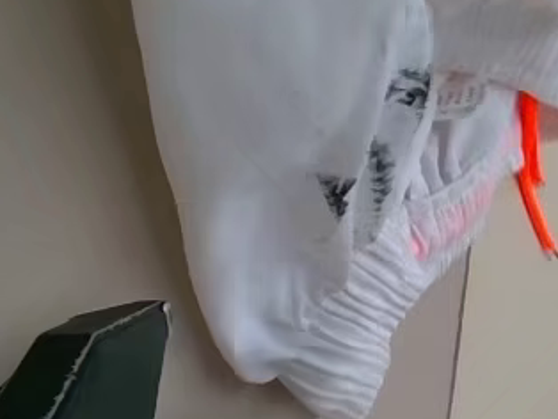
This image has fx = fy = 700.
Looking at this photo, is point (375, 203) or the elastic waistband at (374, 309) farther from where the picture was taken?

The elastic waistband at (374, 309).

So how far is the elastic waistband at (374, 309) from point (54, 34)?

3.0 inches.

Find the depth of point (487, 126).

7.1 inches.

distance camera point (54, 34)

4.2 inches.

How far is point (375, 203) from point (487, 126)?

3.3 inches.

